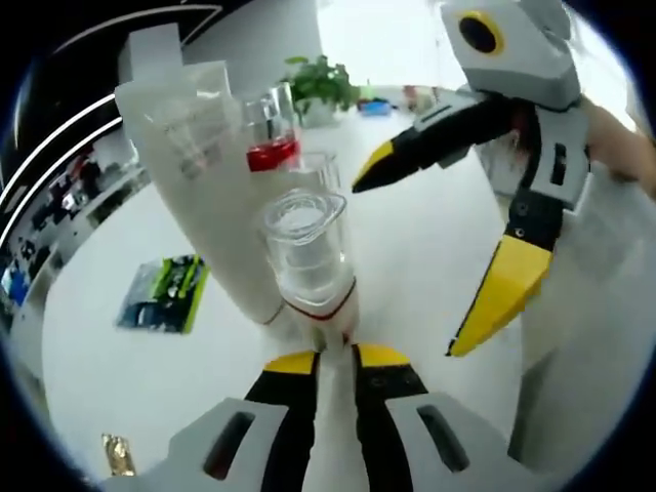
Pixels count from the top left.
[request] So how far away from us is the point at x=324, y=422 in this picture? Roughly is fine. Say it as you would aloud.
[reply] One hundred nine millimetres
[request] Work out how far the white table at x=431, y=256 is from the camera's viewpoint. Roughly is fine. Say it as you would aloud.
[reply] Two hundred ten millimetres
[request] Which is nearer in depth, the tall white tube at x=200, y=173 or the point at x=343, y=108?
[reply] The tall white tube at x=200, y=173
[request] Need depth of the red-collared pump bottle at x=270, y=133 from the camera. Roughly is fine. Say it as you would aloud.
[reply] One hundred twelve millimetres
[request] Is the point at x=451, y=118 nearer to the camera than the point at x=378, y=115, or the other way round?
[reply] The point at x=451, y=118
